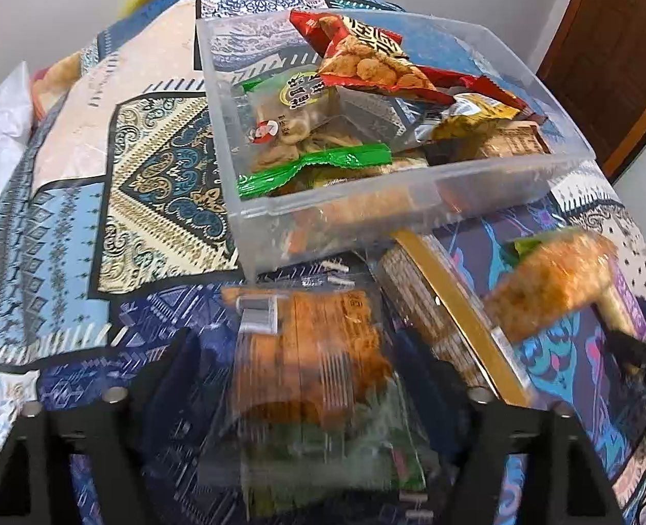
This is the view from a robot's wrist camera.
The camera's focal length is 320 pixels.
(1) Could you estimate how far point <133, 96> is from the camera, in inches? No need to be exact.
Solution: About 9 inches.
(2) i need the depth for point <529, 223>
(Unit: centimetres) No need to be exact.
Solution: About 21 centimetres.
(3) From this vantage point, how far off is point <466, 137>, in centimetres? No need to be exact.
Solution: About 16 centimetres.
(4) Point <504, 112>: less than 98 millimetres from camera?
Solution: No.
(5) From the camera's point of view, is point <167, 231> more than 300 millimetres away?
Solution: No.
